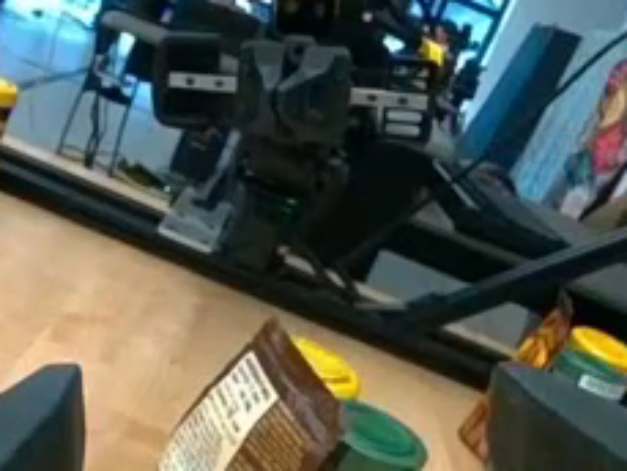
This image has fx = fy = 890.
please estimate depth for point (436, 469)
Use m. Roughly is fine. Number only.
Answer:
0.57
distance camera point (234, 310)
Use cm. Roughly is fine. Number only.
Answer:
68
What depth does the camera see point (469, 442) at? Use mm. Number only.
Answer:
635
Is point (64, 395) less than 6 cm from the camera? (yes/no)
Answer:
no
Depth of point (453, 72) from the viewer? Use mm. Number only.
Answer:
605
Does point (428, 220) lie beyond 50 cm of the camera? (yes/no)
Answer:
yes
